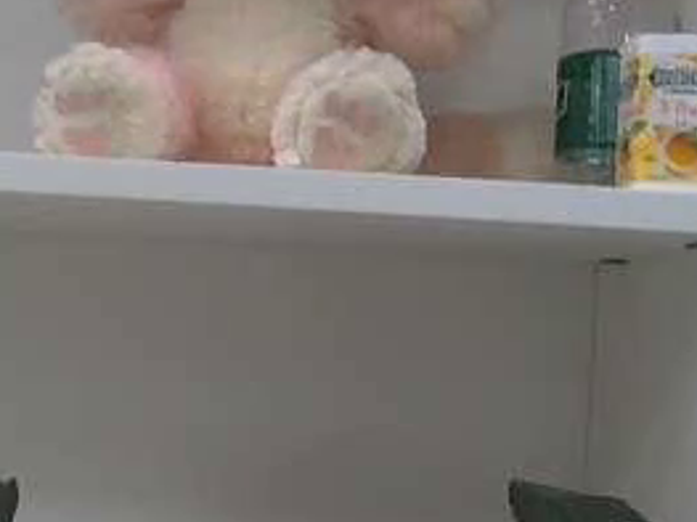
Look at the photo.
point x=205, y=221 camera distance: 549 millimetres
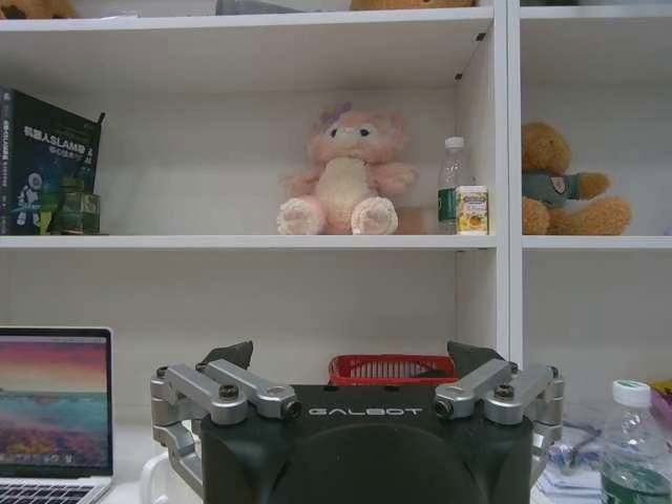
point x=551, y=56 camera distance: 714 millimetres
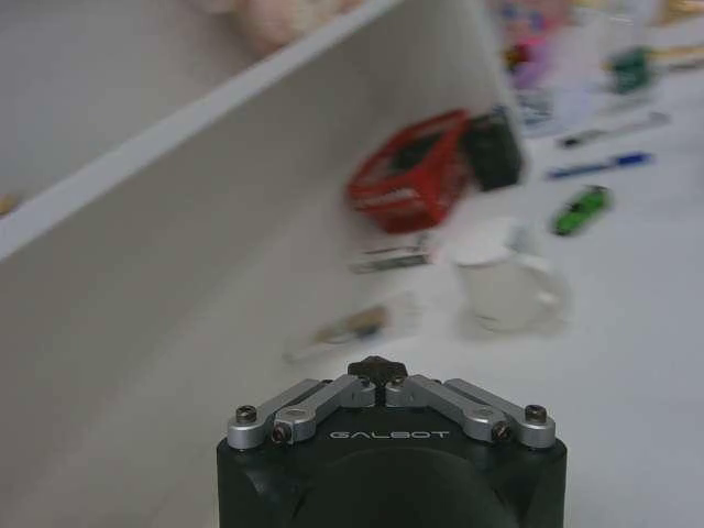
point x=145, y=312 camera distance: 514 millimetres
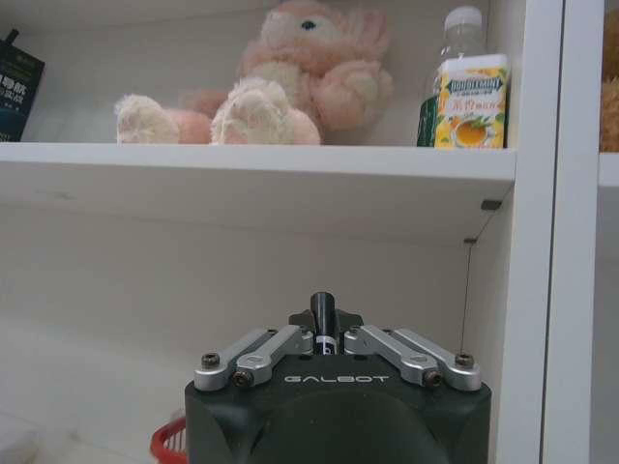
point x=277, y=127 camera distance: 274 millimetres
